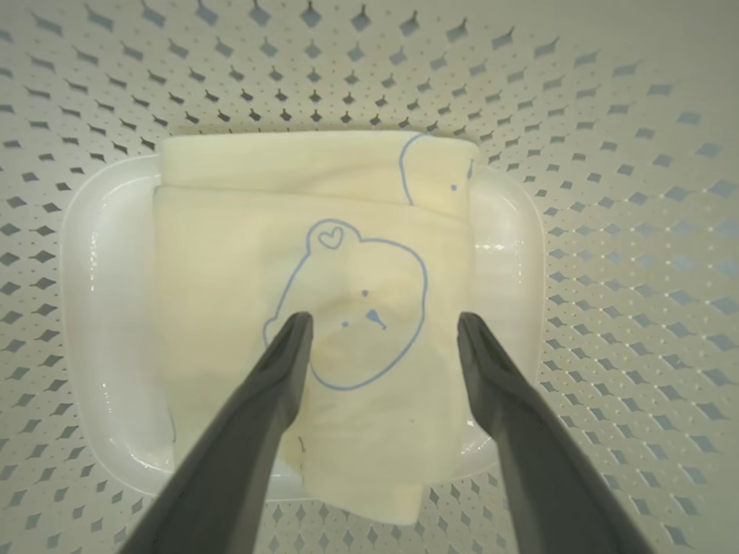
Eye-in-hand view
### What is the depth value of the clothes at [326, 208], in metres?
0.139m

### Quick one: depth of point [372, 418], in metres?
0.142m

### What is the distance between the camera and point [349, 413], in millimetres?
141mm

